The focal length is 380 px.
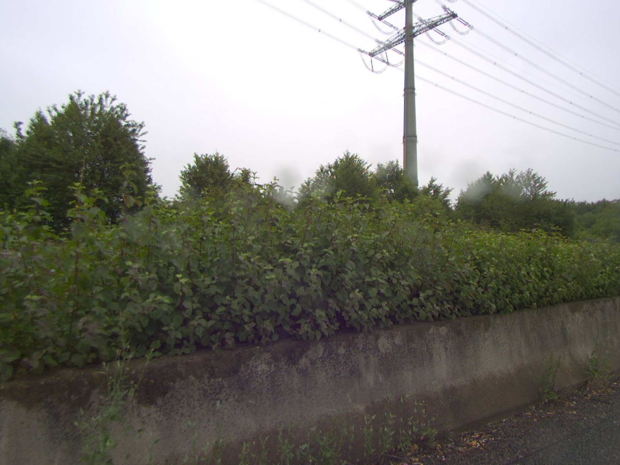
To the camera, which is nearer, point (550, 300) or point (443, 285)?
point (443, 285)

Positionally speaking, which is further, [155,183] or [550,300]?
[155,183]

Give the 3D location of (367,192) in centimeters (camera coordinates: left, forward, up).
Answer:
(-456, 3057, 305)

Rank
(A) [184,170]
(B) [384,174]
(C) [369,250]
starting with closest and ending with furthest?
(C) [369,250], (A) [184,170], (B) [384,174]

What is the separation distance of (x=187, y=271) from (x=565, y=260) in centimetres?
404

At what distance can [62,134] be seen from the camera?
2434 cm

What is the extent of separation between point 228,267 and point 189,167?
101 feet

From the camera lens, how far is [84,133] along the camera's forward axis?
25.5 meters

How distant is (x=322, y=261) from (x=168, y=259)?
1082mm

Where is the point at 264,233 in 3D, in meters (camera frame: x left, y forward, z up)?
(0.35, 2.95, -0.01)

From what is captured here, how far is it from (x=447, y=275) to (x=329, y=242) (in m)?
1.15

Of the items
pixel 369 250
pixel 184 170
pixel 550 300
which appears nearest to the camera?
pixel 369 250

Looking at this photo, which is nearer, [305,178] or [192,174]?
[192,174]

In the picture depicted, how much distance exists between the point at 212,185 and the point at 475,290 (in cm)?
2733

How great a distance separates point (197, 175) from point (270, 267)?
30.7m

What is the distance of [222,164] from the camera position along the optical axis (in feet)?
109

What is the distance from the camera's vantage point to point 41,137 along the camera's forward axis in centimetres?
2531

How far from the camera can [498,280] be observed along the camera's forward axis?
12.3 feet

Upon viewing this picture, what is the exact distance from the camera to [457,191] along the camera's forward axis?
2206 inches

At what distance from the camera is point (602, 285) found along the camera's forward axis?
476cm

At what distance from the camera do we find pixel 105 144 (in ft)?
84.1

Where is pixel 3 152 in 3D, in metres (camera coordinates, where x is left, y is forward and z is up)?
(19.65, 24.17, 4.93)

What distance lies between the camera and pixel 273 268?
2570mm
